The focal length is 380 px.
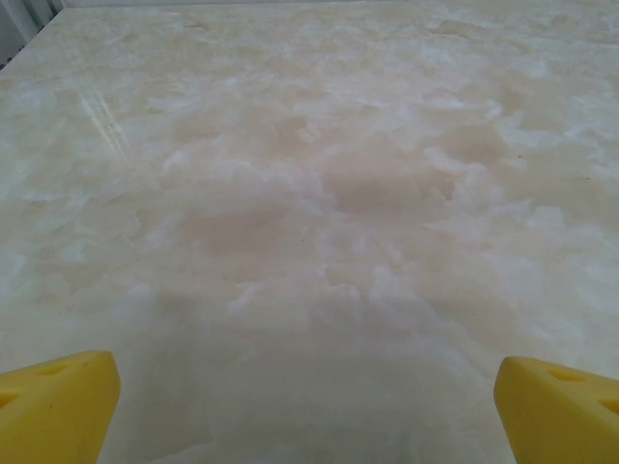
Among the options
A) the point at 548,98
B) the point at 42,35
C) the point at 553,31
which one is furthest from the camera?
the point at 42,35

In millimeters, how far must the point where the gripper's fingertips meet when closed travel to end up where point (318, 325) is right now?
66

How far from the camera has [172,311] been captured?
0.17 meters

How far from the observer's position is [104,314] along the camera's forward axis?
167 millimetres

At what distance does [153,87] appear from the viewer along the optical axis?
0.907ft

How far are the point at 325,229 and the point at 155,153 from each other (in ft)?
0.39

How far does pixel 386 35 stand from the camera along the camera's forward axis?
1.006 ft

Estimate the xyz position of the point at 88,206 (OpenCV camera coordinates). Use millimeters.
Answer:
(-118, -16, 207)

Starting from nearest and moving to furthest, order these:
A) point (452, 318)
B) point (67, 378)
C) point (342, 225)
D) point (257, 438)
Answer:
point (67, 378), point (257, 438), point (452, 318), point (342, 225)

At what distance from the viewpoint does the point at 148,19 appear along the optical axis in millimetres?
347

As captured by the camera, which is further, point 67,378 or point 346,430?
point 346,430

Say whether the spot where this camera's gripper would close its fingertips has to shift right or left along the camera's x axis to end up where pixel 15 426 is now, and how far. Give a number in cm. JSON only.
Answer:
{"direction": "left", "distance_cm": 4.9}

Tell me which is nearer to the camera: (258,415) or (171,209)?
(258,415)

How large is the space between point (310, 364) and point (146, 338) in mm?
70

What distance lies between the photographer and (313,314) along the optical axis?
0.16 m

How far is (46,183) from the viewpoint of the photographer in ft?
0.72

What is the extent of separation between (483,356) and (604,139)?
0.539 feet

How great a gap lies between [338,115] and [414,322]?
14.5 cm

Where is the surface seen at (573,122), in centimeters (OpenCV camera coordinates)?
(16.6, -6.9, 23.1)

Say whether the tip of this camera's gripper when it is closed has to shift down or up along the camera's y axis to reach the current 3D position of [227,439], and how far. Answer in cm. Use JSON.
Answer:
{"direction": "down", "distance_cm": 3.9}

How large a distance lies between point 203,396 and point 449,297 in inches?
4.30

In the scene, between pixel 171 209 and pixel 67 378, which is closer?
pixel 67 378

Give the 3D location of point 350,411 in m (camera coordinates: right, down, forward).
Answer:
(0.017, 0.065, 0.139)

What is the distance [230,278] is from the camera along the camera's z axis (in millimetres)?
175

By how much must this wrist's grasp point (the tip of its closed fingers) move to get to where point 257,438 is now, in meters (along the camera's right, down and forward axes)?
(-0.017, 0.038, 0.041)

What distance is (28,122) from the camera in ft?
0.85

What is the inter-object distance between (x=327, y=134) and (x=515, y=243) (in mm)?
121
